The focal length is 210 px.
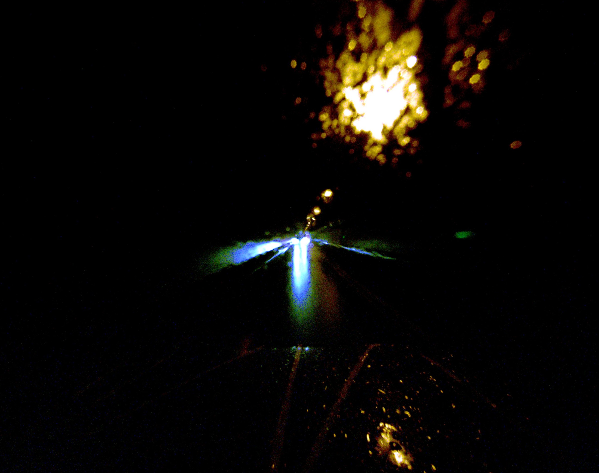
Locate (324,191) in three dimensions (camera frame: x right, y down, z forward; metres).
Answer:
(1.70, -3.45, 15.23)

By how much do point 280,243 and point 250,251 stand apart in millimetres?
19265

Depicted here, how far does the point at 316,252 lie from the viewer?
76.0 feet

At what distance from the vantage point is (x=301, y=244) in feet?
131

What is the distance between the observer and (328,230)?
5507 centimetres

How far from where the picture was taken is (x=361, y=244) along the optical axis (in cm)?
2402

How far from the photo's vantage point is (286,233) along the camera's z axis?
1934 inches

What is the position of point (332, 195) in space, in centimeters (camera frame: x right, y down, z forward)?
(256, -345, 1667)

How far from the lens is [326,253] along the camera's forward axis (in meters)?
20.7

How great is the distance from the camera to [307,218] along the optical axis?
3882 centimetres

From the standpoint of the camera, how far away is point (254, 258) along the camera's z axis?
14681mm

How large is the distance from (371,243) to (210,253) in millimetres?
16328

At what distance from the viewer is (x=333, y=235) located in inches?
1773

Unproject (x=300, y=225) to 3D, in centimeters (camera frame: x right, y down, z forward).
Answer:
(-18, -435, 6629)
